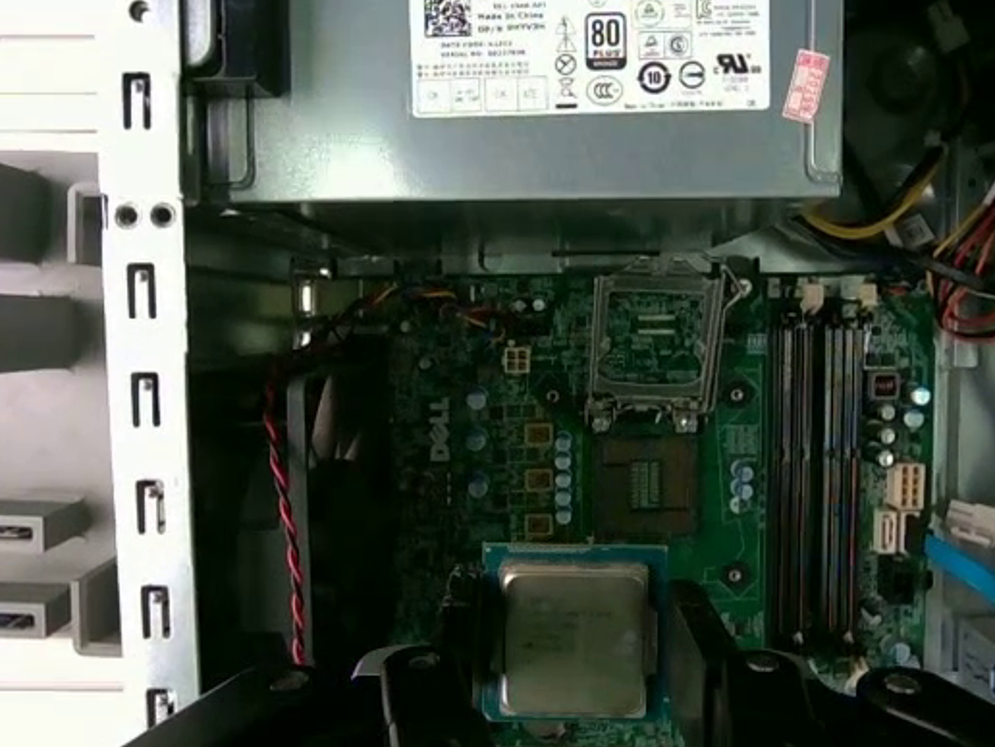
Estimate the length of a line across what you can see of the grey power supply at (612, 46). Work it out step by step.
Actual size ≈ 11.8 cm
Endpoints: (294, 46), (841, 46)
Size in the image = 841 - 294 = 547 px
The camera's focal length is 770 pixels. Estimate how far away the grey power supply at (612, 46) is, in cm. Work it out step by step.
Distance from the camera = focal length × actual size / size in the image = 770 × 11.8 / 547 = 16.6 cm
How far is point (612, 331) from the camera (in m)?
0.309
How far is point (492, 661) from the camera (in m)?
0.157
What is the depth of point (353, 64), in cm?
16.5
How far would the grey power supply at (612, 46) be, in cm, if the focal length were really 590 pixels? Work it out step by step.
Distance from the camera = focal length × actual size / size in the image = 590 × 11.8 / 547 = 12.7 cm
